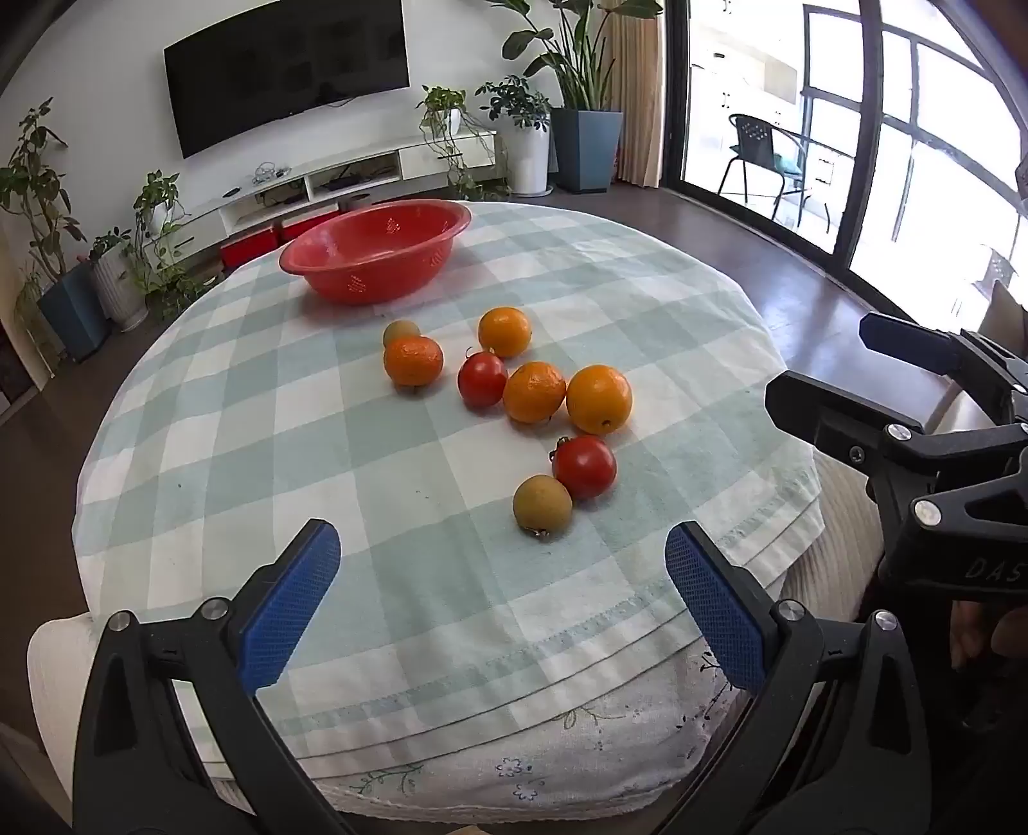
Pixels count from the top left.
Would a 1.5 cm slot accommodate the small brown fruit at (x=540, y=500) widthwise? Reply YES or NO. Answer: NO.
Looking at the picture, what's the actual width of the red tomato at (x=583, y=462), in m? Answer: I'd say 0.032 m.
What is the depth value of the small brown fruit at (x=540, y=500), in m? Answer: The camera is 0.175 m from the small brown fruit at (x=540, y=500).
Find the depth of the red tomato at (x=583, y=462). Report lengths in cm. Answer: It's about 18.5 cm away.
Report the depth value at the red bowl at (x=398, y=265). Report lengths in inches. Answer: Depth: 12.1 in.
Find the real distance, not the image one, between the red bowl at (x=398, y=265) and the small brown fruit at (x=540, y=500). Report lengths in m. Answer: Roughly 0.234 m.
